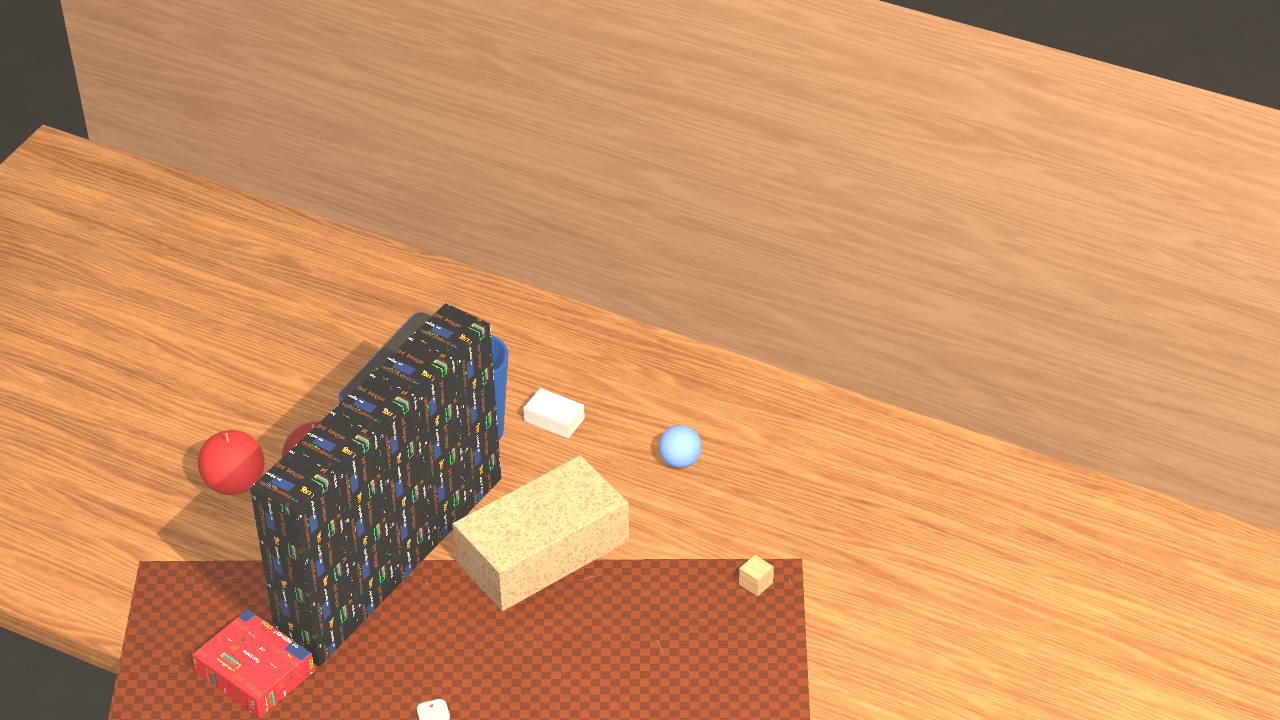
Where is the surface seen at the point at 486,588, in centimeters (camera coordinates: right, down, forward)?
(-14.5, 21.6, 244.6)

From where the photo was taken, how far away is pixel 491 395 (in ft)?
8.124

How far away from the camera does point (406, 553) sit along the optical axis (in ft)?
8.044

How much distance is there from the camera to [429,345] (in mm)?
2396

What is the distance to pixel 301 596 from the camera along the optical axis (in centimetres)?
233.2

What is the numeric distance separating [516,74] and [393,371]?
46.2 cm

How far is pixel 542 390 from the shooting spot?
8.602 feet

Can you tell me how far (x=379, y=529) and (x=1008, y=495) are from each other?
622 mm

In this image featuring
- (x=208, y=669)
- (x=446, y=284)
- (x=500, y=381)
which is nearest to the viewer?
(x=208, y=669)

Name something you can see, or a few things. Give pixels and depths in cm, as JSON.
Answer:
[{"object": "ball", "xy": [680, 446], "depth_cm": 254.2}]

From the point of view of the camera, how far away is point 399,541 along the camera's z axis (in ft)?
7.975

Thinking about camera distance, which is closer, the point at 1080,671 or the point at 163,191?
the point at 1080,671

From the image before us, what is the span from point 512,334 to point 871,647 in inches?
21.85

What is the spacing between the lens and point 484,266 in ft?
9.577

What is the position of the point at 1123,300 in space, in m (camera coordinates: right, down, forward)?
(0.471, -0.058, 2.515)

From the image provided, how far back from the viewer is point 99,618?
2440mm

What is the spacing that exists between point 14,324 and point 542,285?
22.72 inches

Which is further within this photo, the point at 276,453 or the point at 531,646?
the point at 276,453
